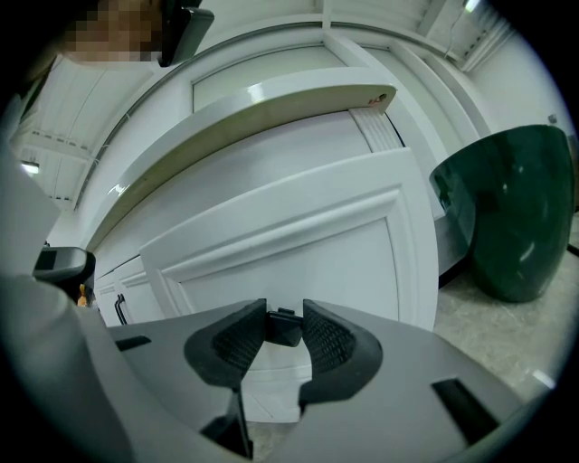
Question: In this picture, how far from the camera is pixel <195, 127>?
A: 0.07 metres
B: 0.30 metres
C: 0.11 metres
D: 0.18 metres
Answer: C

Question: distance from camera to pixel <172, 153>?
A: 0.18 metres
B: 0.12 metres
Answer: B

Question: Pixel <298, 137> is how far from the camera?
A: 0.05 metres
B: 0.09 metres
C: 0.15 metres
Answer: C

Question: In three-dimensional space, how far apart are pixel <291, 114> and pixel <329, 130>?
A: 0.05 metres
B: 0.02 metres
Answer: A

Question: What's the spatial distance between pixel <374, 146> and pixel <298, 137>?
A: 0.14 metres
B: 0.20 metres
C: 0.09 metres
D: 0.28 metres
Answer: C

Question: which one closer to camera, pixel <231, 122> or pixel <329, 130>?
A: pixel <231, 122>
B: pixel <329, 130>
Answer: A

Question: Is it more than 0.06 metres from the camera to pixel <291, 114>?
A: No
B: Yes
Answer: B

Question: depth from camera for pixel <374, 146>
A: 0.21 metres
B: 0.14 metres
Answer: B

